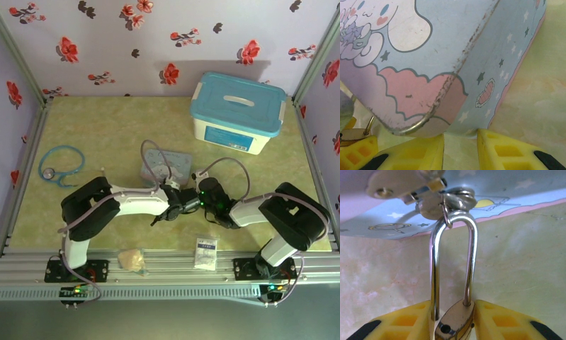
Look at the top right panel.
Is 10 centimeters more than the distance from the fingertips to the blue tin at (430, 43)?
Yes.
